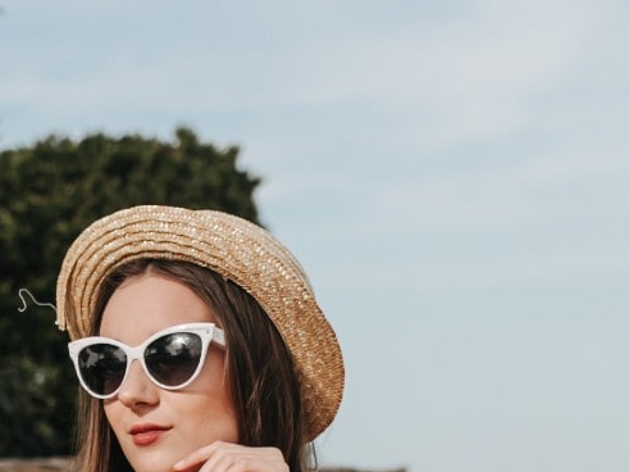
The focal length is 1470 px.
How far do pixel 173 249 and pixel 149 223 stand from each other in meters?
0.05

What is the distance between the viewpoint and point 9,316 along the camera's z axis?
6.01 m

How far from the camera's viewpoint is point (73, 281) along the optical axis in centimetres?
226

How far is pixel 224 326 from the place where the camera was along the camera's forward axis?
2.11 meters

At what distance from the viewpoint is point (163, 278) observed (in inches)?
84.9

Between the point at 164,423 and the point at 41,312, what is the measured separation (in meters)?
4.01

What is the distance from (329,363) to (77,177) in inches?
161

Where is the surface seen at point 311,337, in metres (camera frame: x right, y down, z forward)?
(0.00, 0.15, 2.21)

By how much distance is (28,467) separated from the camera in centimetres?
469

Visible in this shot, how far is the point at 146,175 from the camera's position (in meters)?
6.15

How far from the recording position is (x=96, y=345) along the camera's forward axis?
2.09 metres

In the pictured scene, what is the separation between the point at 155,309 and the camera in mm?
2114

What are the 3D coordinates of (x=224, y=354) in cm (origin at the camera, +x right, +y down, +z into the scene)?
(-13, 17, 210)

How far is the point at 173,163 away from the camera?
6.13 m

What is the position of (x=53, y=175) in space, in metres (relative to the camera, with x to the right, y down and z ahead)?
(-1.10, -0.26, 6.13)
